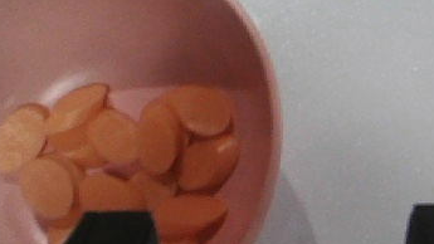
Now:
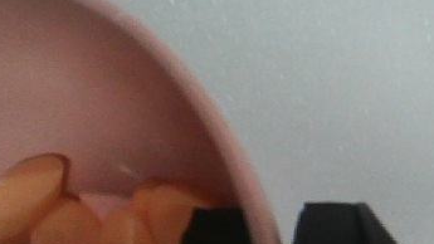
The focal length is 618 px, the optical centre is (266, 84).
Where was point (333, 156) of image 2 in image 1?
[299, 2]
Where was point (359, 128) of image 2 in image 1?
out of view
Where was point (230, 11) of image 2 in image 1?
out of view
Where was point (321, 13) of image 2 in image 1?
out of view
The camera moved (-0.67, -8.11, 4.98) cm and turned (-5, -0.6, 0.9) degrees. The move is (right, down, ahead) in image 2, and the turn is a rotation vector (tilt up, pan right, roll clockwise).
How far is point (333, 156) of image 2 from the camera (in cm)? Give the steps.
Match in image 1: (299, 2)
Lens distortion: small
Without the rotation = (299, 2) rotated by (5, 0.6, -0.9) degrees = (304, -54)
Shift in y = -54 - 156 = -210 px
Pixels from centre = -54 - 84 = -138 px
Depth = (focal length * move down - pixels from centre * move ahead) / shift = (618 * (-8.11) - (-138) * 4.98) / (-210) = (-5011.98 - (-687.24)) / (-210) = -4324.74 / (-210) = 20.6 cm
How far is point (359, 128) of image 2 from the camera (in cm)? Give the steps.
Match in image 1: out of view, so can't triangulate
Depth by eye ≈ 20.8 cm
